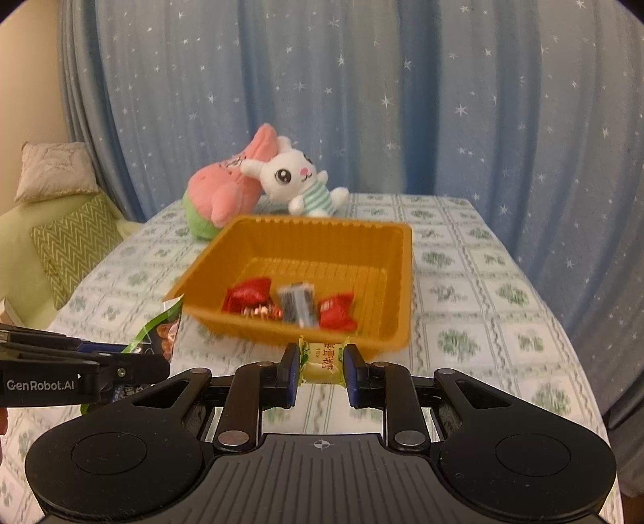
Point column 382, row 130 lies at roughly 24 inches from the camera.
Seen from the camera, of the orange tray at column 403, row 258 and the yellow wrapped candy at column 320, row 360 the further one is the orange tray.
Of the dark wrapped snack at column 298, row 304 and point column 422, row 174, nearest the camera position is the dark wrapped snack at column 298, row 304.
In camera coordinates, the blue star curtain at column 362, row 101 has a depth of 23 inches.
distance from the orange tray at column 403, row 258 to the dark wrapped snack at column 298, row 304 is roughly 5 inches
